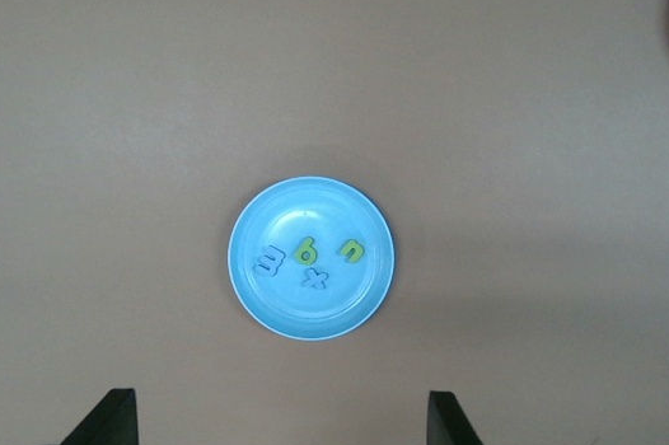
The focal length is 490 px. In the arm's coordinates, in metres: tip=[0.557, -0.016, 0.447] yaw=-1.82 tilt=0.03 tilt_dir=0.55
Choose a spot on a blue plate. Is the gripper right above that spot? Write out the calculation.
Blue plate: at (310, 253)
Where the gripper would land: (312, 258)
Error right in the image ≈ -0.001 m
Error up in the image ≈ 0.006 m
Image right, in the arm's axes = (cos(yaw), sin(yaw)) = (cos(-1.82), sin(-1.82)) = (-0.247, -0.969)
Image up, in the arm's axes = (-sin(yaw), cos(yaw)) = (0.969, -0.247)
Move = error right · image right + error up · image up = -0.001 · (-0.247, -0.969) + 0.006 · (0.969, -0.247) = (0.006, -0.001) m
New position = tip + move = (0.557, -0.016) + (0.006, -0.001) = (0.563, -0.017) m
Distance to move = √(0.006² + (-0.001)²) = 0.006 m
Lined up (within 0.02 m)? 0.006 < 0.02, so yes
